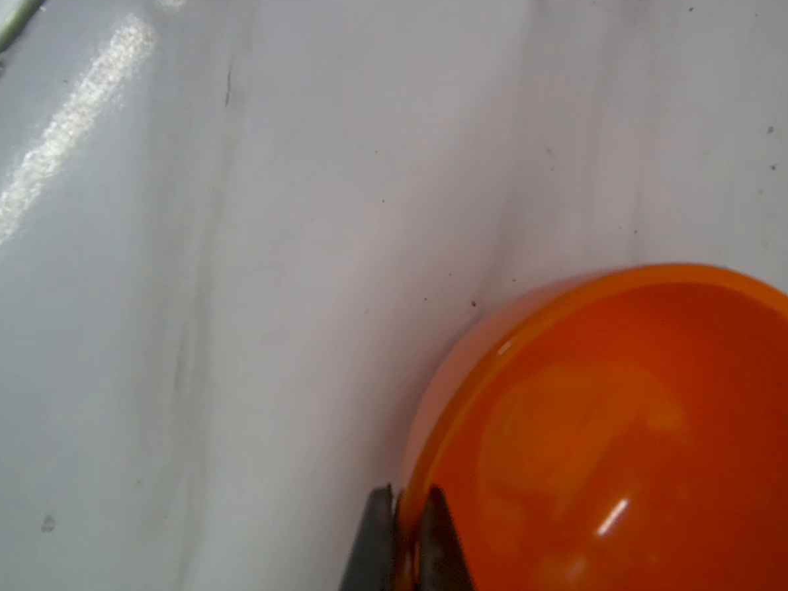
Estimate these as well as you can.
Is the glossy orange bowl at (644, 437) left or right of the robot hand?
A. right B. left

A. right

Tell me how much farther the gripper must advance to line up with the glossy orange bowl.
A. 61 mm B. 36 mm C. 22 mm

B. 36 mm

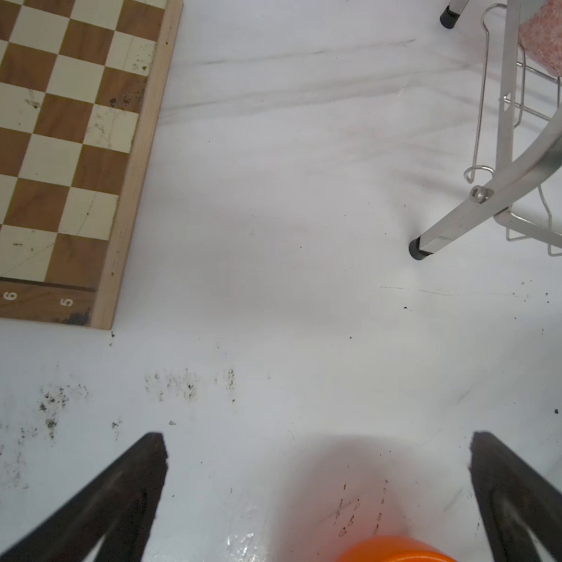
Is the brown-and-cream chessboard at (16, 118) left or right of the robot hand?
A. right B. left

B. left

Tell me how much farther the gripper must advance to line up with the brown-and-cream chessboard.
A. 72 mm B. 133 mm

B. 133 mm

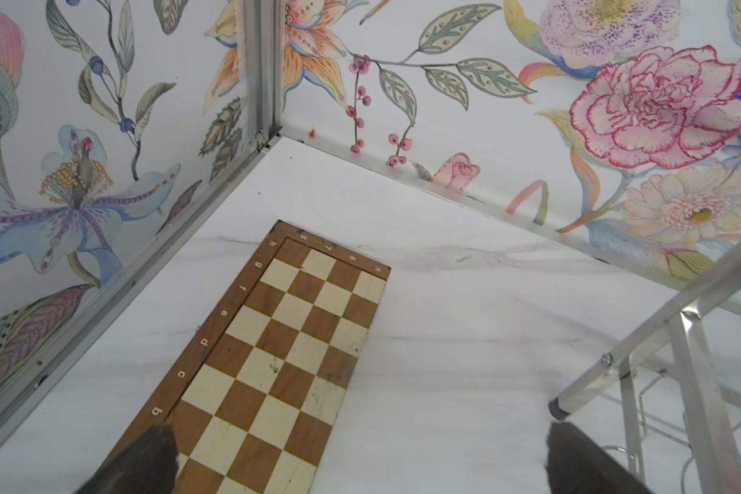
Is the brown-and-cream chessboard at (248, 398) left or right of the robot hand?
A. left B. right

A. left

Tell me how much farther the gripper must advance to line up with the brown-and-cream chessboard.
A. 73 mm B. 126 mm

B. 126 mm

